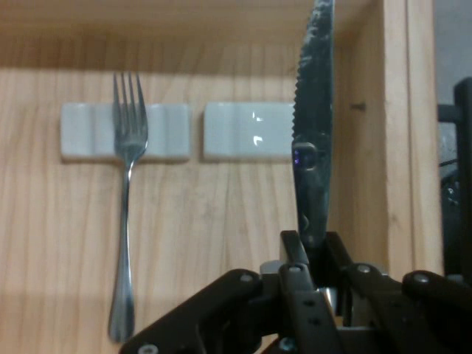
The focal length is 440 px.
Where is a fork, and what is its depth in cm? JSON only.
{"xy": [130, 119], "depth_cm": 36.2}
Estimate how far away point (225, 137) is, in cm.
36.5
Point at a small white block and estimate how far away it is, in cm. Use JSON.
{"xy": [246, 130], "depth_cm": 36.5}
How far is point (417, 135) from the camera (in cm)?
29.9
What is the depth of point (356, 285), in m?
0.130
